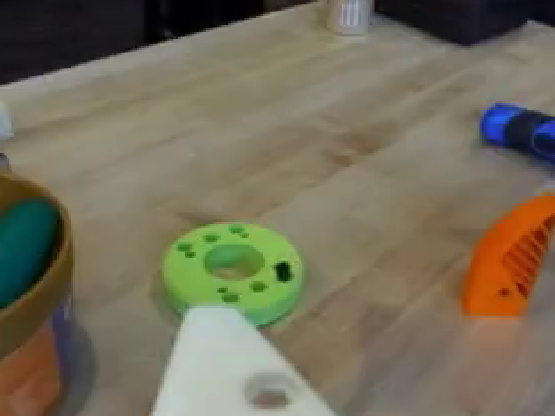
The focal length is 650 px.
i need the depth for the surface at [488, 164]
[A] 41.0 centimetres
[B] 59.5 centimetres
B
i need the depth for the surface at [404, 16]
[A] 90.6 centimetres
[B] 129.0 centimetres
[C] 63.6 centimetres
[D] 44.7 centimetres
A
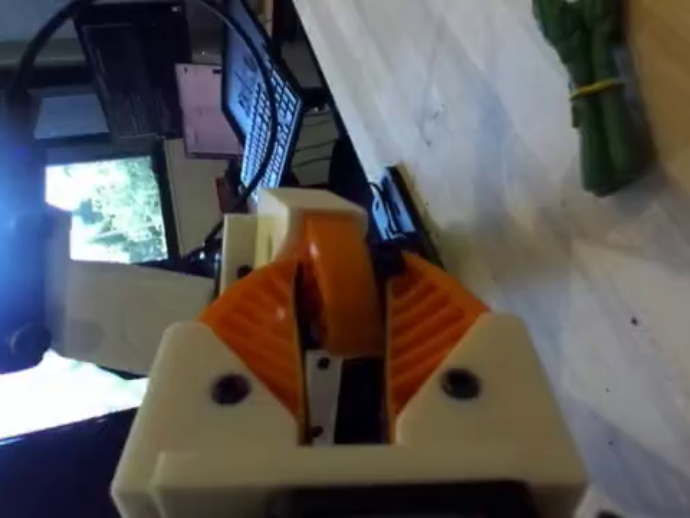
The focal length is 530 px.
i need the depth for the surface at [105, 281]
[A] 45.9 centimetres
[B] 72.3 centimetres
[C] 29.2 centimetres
C
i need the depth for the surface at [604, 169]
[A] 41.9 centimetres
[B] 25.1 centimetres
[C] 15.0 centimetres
B
